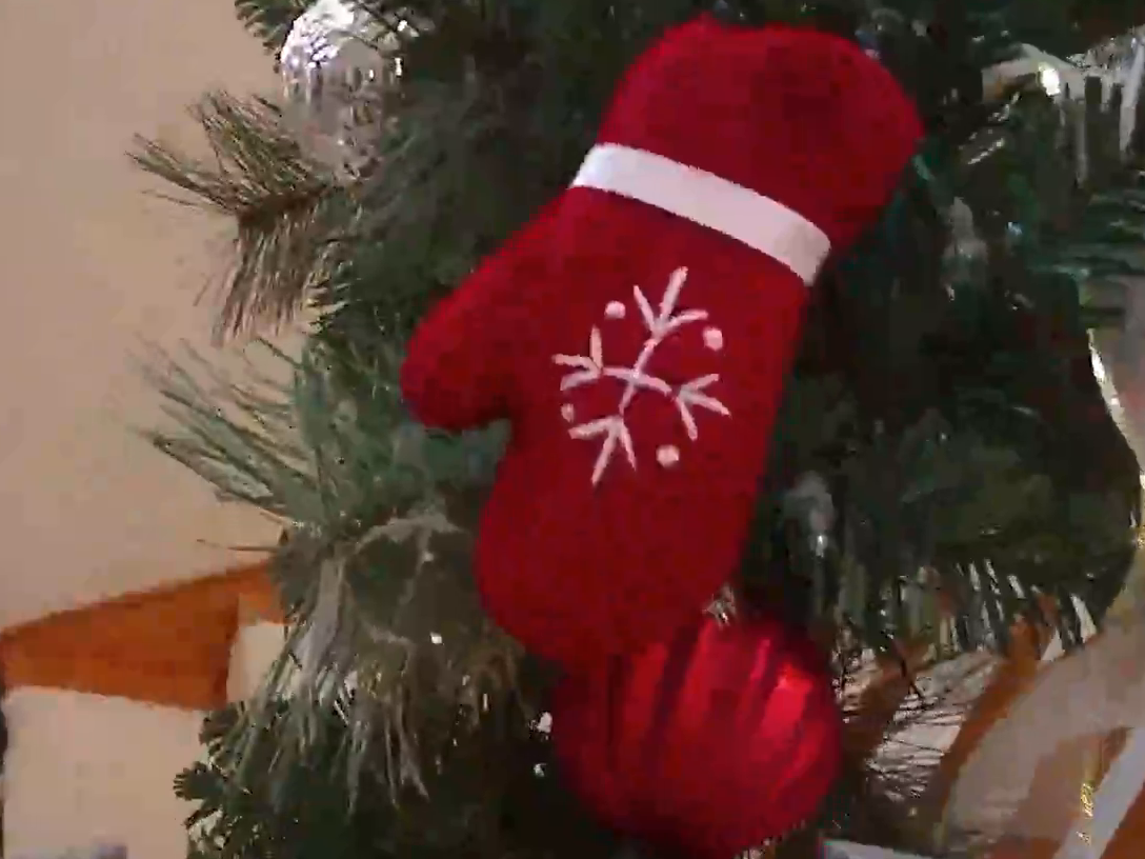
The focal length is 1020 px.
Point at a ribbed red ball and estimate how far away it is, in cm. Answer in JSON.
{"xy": [698, 738], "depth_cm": 24.7}
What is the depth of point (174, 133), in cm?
145.4
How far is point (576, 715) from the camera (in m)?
0.263
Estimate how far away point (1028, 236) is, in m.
0.225
